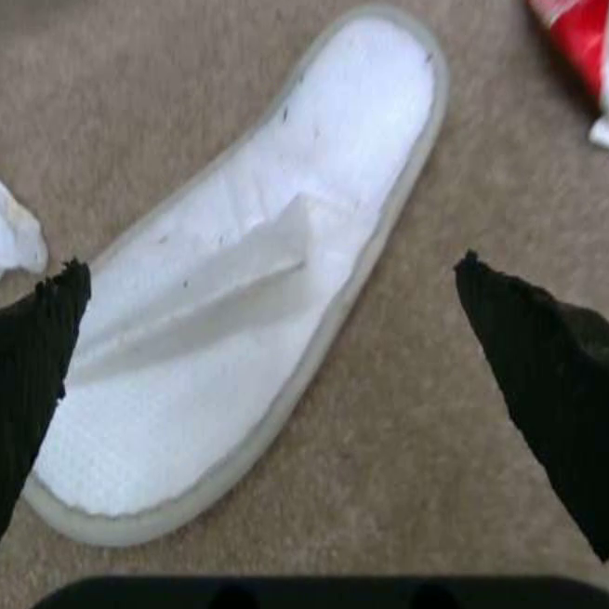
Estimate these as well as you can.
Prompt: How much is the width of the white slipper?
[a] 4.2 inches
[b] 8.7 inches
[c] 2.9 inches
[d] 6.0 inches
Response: a

